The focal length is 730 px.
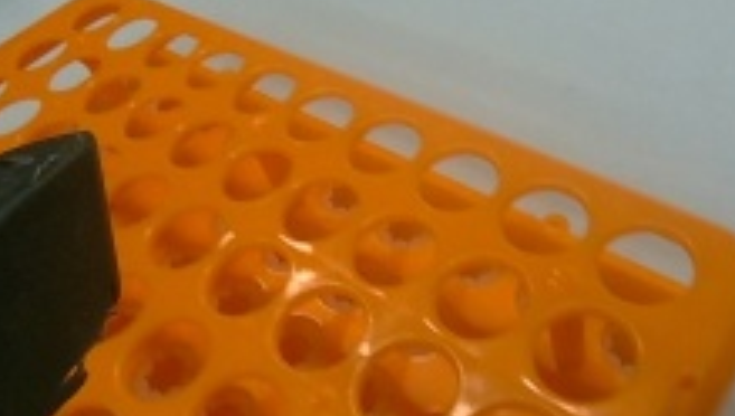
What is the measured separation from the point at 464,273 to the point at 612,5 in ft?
0.542

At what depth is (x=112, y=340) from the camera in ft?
0.509

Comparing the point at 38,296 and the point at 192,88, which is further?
the point at 192,88

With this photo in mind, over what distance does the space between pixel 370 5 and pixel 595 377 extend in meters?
0.213

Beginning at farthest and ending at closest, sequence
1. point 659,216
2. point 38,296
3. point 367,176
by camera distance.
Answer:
point 367,176, point 659,216, point 38,296

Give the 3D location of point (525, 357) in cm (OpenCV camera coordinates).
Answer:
(2.8, 2.6, 13.0)

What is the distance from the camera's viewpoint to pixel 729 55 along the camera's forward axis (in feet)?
0.764

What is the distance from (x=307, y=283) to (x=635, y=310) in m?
0.065

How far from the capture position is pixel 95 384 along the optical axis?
0.149 m

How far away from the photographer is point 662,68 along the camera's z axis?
0.236m

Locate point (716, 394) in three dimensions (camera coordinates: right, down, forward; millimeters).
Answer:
(58, 31, 119)

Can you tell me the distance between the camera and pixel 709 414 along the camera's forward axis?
11.8cm

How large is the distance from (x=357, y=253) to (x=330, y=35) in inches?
6.37

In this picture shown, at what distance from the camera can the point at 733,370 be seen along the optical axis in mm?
121

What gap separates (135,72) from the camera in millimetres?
221

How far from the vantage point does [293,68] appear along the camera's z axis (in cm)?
20.2

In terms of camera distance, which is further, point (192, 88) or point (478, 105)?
point (478, 105)

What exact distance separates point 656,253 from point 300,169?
8.2 cm

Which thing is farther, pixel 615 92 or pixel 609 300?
pixel 615 92

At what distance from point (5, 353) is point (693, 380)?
0.332 ft

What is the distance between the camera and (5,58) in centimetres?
24.5

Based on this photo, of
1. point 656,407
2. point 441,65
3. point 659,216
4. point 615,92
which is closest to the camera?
point 656,407

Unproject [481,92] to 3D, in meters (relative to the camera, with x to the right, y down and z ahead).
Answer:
(0.040, -0.040, 0.250)
